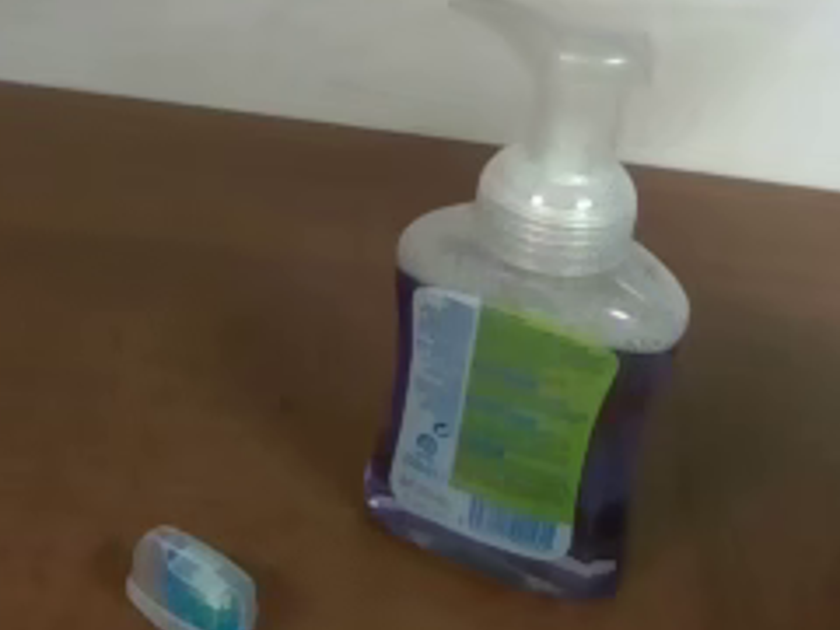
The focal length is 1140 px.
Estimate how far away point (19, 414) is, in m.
0.379
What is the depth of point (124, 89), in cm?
62.2
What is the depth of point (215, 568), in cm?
30.3
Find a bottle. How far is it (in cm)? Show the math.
Location: (544, 309)
Endpoints: (401, 265), (681, 331)
Size in pixels = √((681 - 401)² + (331 - 265)²) = 288 px
Real size ≈ 7.5 cm
Depth = focal length · real size / size in pixels = 1140 · 7.5 / 288 = 29.7 cm
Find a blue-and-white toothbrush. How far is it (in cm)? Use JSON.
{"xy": [187, 582], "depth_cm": 30.1}
